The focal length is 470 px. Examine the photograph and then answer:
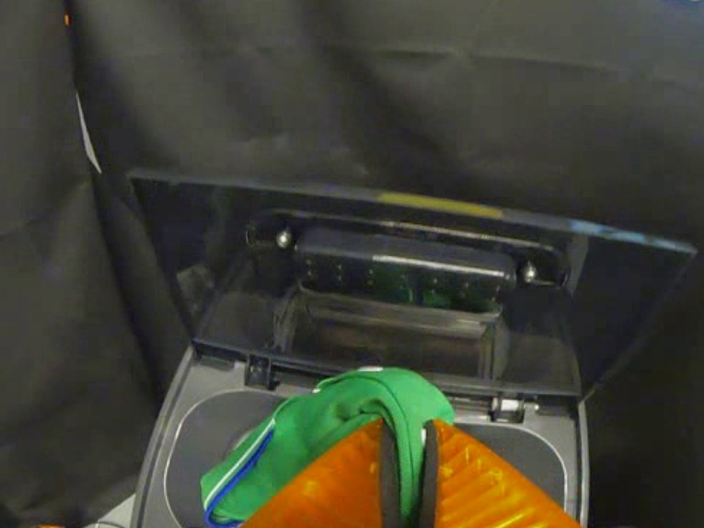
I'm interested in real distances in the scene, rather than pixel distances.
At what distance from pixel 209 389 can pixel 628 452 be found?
407mm

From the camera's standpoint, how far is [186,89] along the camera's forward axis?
61.7cm

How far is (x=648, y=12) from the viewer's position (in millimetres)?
523

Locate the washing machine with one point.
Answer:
[182,439]

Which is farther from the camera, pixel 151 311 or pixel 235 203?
pixel 151 311

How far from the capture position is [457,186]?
0.80 meters

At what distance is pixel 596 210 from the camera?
31.44 inches

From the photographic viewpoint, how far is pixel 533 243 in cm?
26.7

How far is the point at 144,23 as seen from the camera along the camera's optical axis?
516 mm

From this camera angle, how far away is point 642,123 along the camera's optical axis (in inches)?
25.98

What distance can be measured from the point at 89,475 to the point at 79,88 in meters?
0.73

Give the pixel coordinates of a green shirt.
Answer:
(317,425)

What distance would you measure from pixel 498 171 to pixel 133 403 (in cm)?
82.1

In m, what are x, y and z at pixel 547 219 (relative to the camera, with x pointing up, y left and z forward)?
(0.029, -0.116, 0.261)

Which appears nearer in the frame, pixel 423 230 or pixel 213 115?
pixel 423 230

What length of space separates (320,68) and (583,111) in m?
0.43

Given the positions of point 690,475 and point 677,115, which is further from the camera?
point 677,115

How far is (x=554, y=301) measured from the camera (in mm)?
297

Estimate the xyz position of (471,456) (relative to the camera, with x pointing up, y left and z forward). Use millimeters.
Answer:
(-62, -31, 118)
